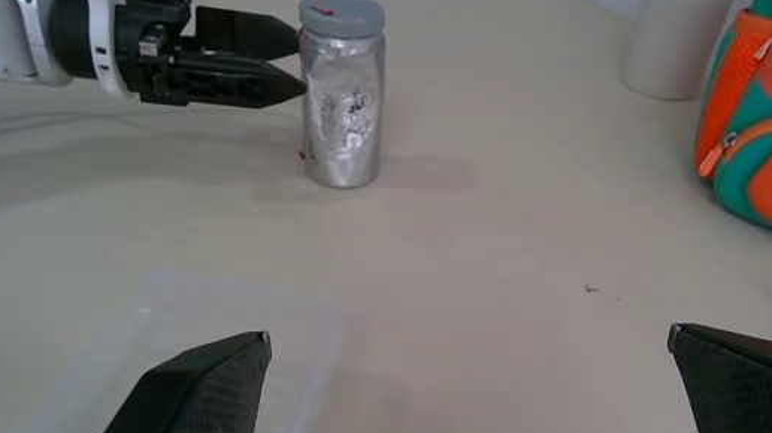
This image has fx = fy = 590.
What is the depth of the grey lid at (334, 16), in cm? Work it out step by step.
True span ≈ 4.7 cm
Endpoints: (300, 16), (384, 16)
Apparent span = 384 - 300 = 84 px
Distance = focal length * true span / apparent span = 590 * 4.7 / 84 = 33.0 cm
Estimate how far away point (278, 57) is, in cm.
39.7
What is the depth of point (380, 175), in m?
0.405
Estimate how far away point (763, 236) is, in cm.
39.1
